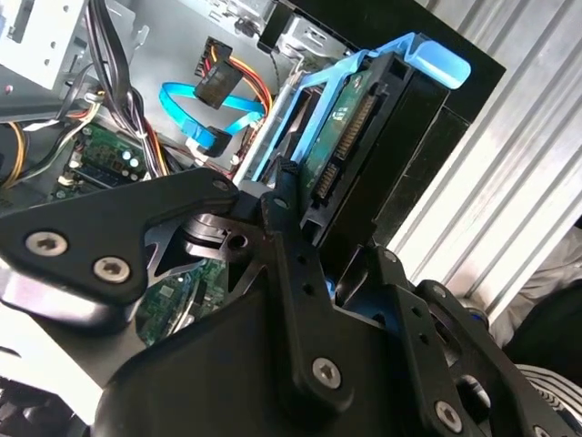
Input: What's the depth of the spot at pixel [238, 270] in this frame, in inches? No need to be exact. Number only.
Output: 4
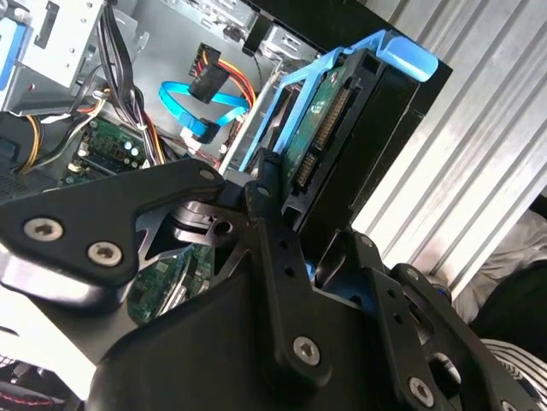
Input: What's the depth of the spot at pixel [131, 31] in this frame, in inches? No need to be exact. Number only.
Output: 12
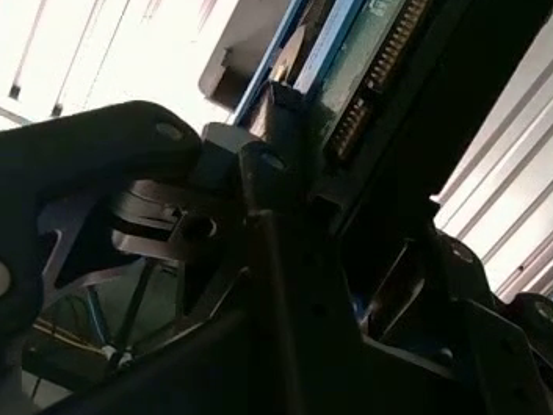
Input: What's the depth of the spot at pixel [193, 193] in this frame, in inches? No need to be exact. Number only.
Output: 4
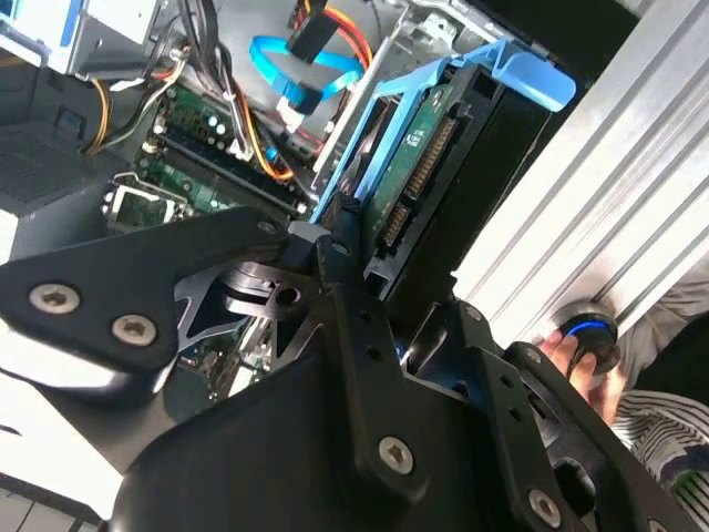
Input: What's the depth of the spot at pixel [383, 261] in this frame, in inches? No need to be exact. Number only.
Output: 5
